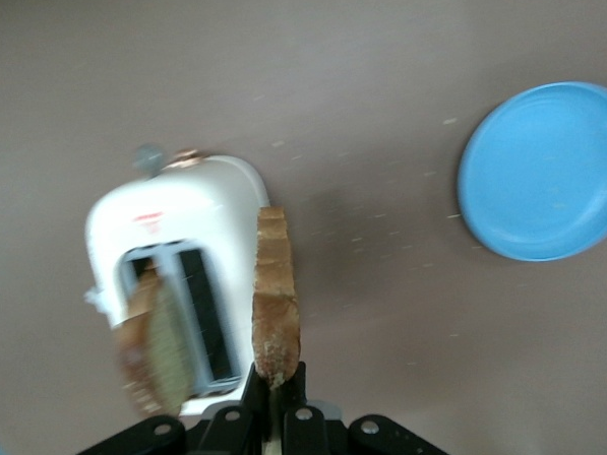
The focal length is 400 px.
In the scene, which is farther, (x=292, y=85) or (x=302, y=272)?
(x=302, y=272)

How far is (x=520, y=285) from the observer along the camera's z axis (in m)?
0.50

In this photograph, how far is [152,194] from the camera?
1.021ft

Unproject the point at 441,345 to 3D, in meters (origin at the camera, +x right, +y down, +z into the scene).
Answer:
(0.184, 0.158, 0.520)

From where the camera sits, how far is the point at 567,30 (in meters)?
0.42

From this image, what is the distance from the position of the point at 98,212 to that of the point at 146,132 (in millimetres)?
171

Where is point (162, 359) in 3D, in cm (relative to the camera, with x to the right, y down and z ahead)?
(-10.7, 10.0, 29.5)

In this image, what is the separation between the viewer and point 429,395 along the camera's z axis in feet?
1.77

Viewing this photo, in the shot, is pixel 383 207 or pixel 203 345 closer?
pixel 203 345

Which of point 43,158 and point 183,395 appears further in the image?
point 43,158

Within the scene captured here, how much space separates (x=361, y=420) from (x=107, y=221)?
275 millimetres

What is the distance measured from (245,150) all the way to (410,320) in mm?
299

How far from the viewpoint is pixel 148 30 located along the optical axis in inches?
16.87

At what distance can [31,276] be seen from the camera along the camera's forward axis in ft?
1.65

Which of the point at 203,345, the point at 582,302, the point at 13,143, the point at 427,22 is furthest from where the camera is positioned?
the point at 582,302

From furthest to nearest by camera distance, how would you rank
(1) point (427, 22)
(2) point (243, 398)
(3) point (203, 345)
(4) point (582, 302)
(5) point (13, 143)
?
(4) point (582, 302)
(5) point (13, 143)
(1) point (427, 22)
(3) point (203, 345)
(2) point (243, 398)

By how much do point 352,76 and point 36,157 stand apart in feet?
1.25

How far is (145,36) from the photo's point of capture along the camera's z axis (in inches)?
16.93

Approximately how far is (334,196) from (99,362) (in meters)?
0.39

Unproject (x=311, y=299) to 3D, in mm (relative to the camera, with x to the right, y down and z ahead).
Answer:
(10, 92, 506)

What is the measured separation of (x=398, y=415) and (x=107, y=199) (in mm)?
473

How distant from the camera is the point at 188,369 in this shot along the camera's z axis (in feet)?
1.15

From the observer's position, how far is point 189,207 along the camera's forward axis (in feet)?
1.02
